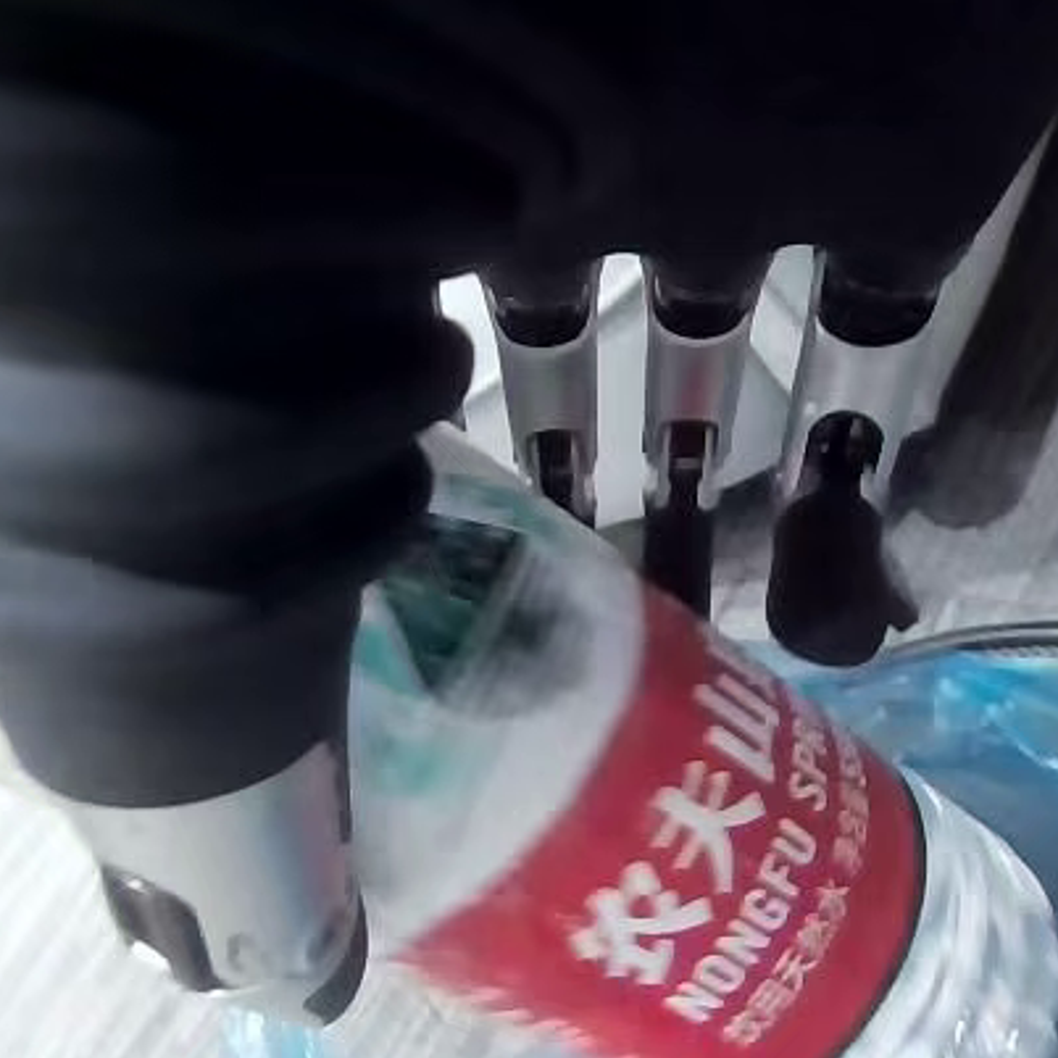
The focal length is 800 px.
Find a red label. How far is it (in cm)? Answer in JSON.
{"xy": [706, 927], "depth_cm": 8.8}
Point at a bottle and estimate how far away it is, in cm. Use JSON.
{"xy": [630, 848], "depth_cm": 8.4}
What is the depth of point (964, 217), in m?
0.068
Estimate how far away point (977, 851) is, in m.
0.115
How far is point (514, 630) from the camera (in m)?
0.080
